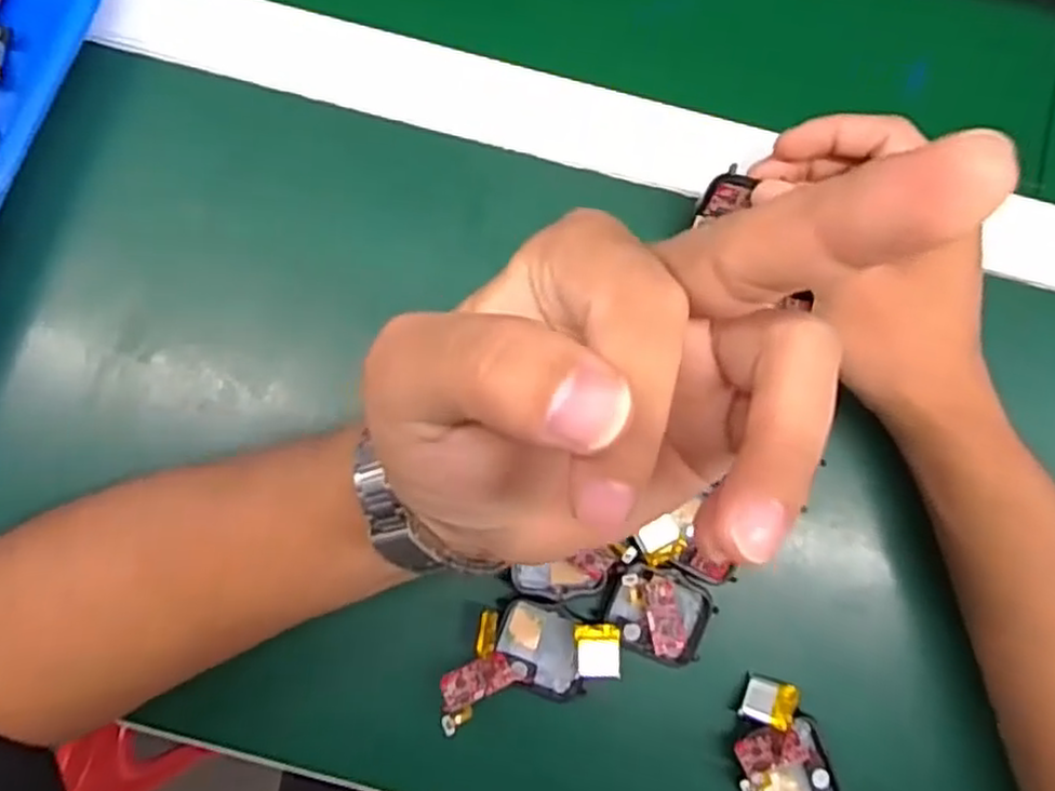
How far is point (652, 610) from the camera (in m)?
0.342
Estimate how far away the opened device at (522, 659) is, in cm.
34.3
